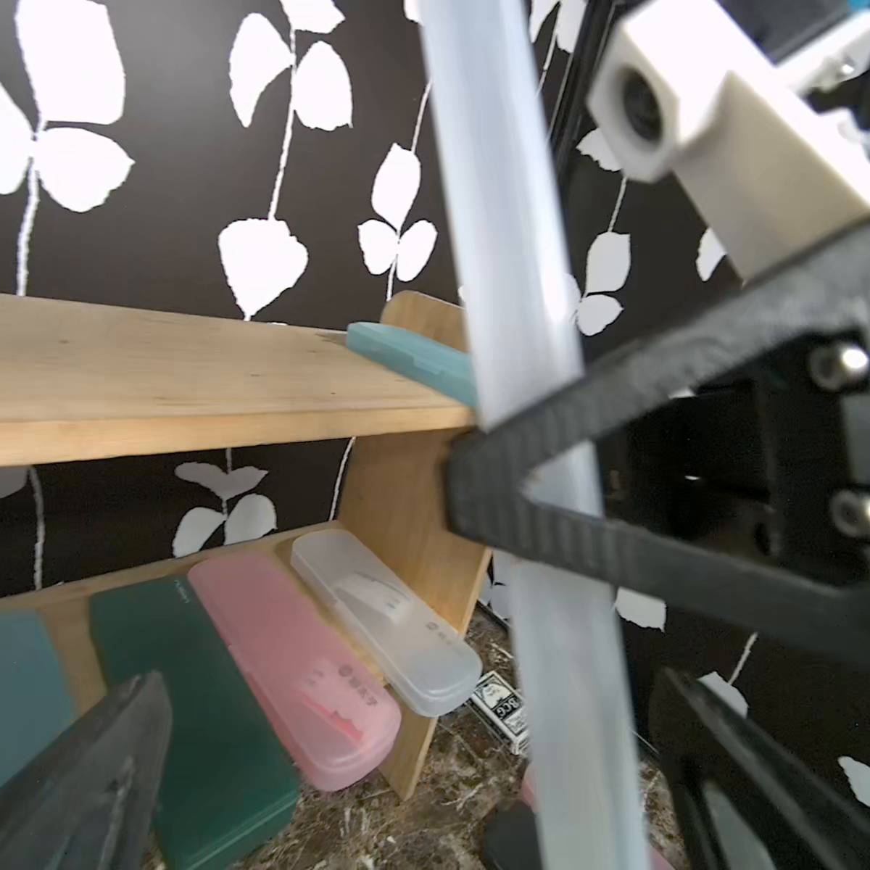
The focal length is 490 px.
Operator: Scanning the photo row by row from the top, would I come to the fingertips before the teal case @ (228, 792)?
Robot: Yes
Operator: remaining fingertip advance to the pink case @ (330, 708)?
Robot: 15.0 centimeters
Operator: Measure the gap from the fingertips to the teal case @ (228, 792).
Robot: 23.5 centimeters
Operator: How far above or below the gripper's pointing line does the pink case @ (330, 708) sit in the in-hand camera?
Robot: Down: 22.1 centimeters
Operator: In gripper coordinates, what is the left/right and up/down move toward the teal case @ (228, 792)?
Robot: Left: 10.0 centimeters and down: 19.4 centimeters
